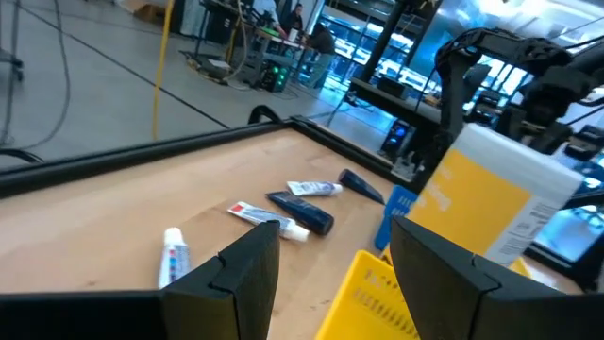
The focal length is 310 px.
Left or right of the gripper: the yellow slotted plastic basket @ [368, 315]? Answer in JSON. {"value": "right"}
gap between jaw tips and the small white tube @ [175, 267]? Answer in centimetres. Answer in JSON. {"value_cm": 19.9}
How far must the jaws travel forward to reach the level of the yellow slotted plastic basket @ [368, 315]? Answer in centimetres. Answer in JSON. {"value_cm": 15.0}
Gripper-frame vertical error to the yellow slotted plastic basket @ [368, 315]? Answer in centimetres. Answer in JSON. Use signs: + is up. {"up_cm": -19.2}
